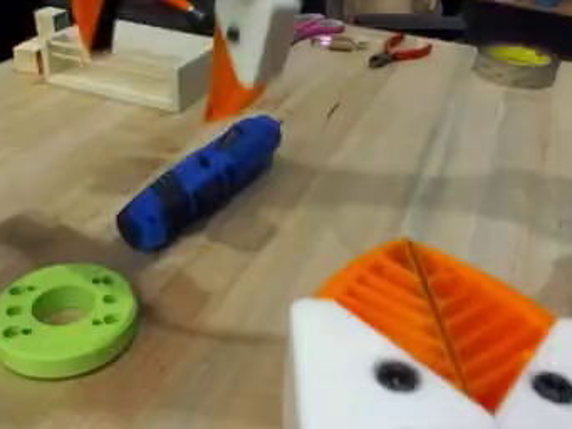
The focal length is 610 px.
Checking: how far is point (7, 240) from my camera right now (centimetres)?
45.6 cm
In this picture, how far from the camera is point (507, 265) (centimetres)?
47.6 cm
Let me know whether point (61, 337) is farther from the camera than 80 cm. Reply YES or NO.
NO
Tell me if point (14, 289) is beyond 30 cm from the camera. Reply YES or NO.
YES
So is point (554, 206) further from the camera than 70 cm, would you say? Reply YES or NO.
NO
